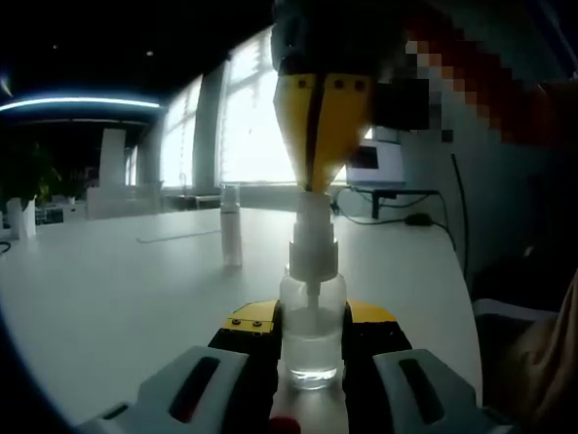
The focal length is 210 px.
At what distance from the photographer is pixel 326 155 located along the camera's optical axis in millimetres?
89

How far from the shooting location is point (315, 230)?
8.5 centimetres

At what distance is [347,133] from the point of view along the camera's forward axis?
83mm

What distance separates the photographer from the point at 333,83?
81 mm

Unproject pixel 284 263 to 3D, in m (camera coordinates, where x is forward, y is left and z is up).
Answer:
(0.345, 0.009, -0.079)

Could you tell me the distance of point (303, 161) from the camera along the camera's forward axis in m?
0.093

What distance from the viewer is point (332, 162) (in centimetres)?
8.9

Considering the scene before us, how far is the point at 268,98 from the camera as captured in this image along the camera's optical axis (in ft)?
5.963

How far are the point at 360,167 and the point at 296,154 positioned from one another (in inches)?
34.42

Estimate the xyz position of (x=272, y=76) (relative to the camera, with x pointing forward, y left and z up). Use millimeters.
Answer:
(1754, 194, 1427)

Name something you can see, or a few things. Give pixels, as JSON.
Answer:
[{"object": "white table", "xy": [112, 298]}, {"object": "clear pump bottle", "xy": [312, 333]}, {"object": "clear cover", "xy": [230, 198]}]

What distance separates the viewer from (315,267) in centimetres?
8.7

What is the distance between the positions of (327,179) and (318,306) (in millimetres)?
59
